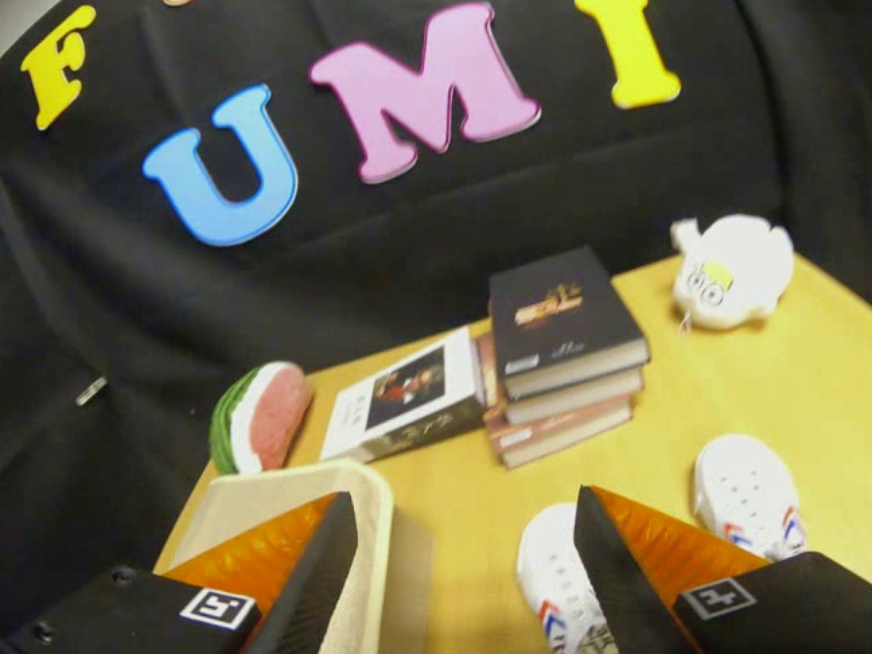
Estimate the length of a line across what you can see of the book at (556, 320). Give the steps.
Physical size ≈ 16.9 cm
Edge pixels: (495, 338), (624, 302)
Size in the image = √((624 − 495)² + (338 − 302)²) = 134 px
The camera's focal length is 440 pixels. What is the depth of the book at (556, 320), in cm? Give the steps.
Distance from the camera = focal length × physical size ÷ size in the image = 440 × 16.9 ÷ 134 = 55.5 cm
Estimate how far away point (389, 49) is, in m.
0.647
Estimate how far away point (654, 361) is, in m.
0.568
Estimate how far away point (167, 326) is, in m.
0.902
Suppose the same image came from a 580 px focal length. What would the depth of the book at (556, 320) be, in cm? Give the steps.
Distance from the camera = focal length × physical size ÷ size in the image = 580 × 16.9 ÷ 134 = 73.1 cm
